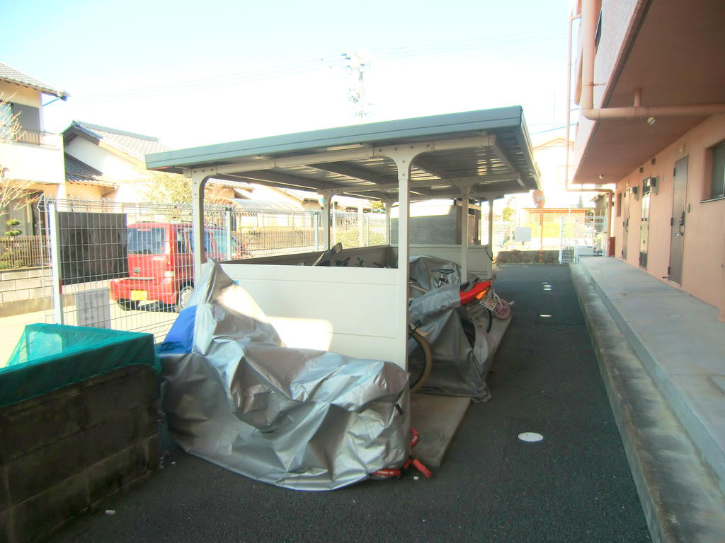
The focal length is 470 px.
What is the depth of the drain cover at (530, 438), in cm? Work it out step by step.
Edge pixels: (517, 436), (543, 437)
Real span ≈ 18.0 cm
Span in pixels = √((543 − 517)² + (437 − 436)²) = 26 px
Depth = focal length × real span ÷ span in pixels = 470 × 18.0 ÷ 26 = 325.4 cm
